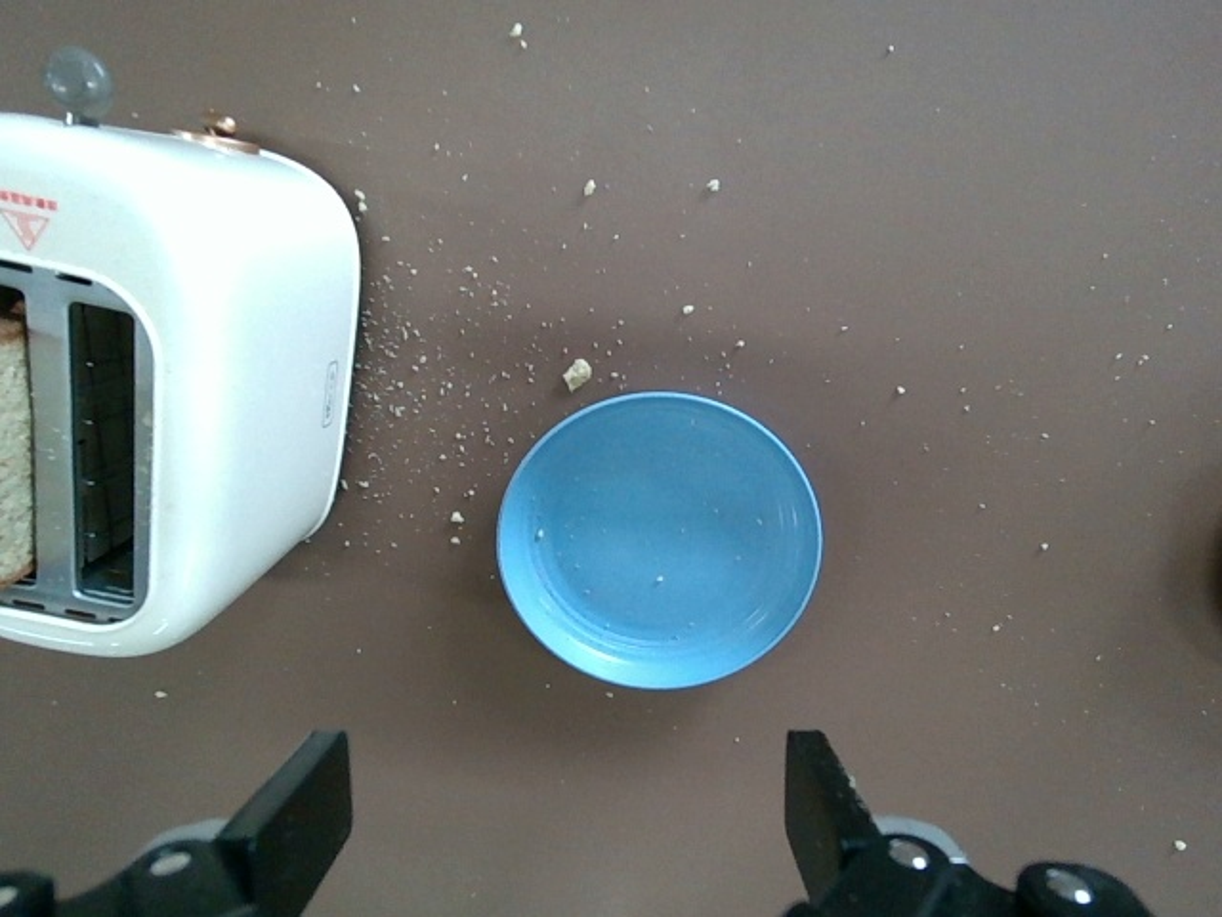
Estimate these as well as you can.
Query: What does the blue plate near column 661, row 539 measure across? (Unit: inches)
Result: 8
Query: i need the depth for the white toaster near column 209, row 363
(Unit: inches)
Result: 11
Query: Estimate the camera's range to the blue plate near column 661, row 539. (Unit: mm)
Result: 467
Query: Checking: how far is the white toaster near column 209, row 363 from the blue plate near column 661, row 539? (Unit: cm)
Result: 27
